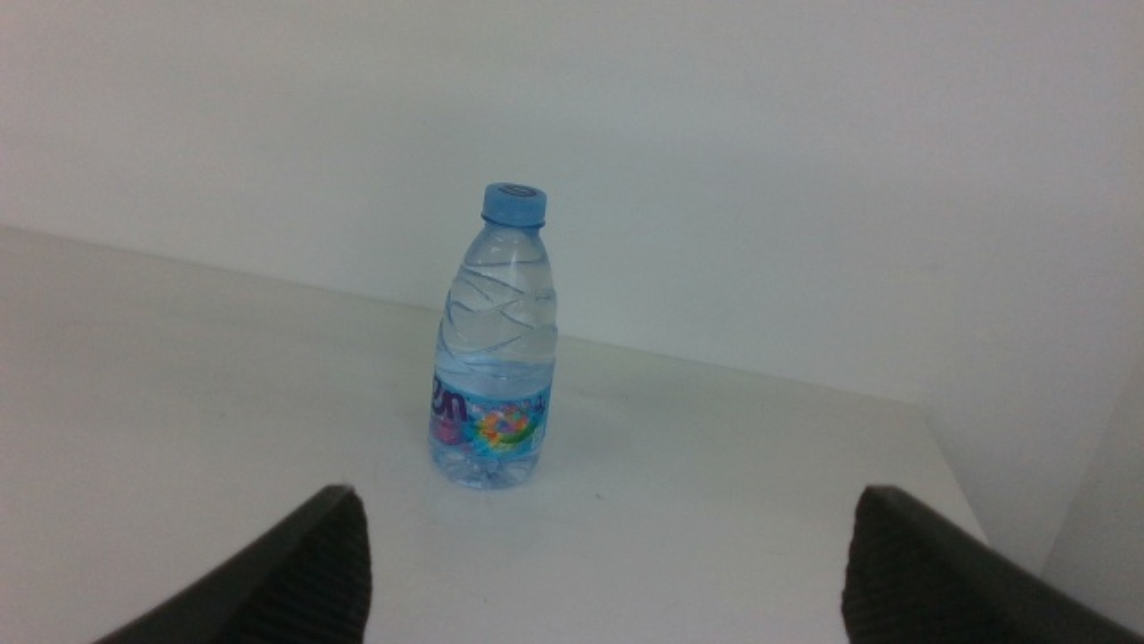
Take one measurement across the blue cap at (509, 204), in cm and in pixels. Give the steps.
True size ~ 3.0 cm
Edges: (485, 201), (544, 209)
Apparent size = sqrt((544 - 485)**2 + (209 - 201)**2) = 60 px
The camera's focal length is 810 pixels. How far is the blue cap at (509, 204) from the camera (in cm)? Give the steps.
Distance = focal length * true size / apparent size = 810 * 3.0 / 60 = 40.5 cm
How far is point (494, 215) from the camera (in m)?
0.408
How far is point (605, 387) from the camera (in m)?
0.611
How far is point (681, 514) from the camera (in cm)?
47.1
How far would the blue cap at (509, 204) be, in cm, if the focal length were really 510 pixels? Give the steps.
Distance = focal length * true size / apparent size = 510 * 3.0 / 60 = 25.5 cm
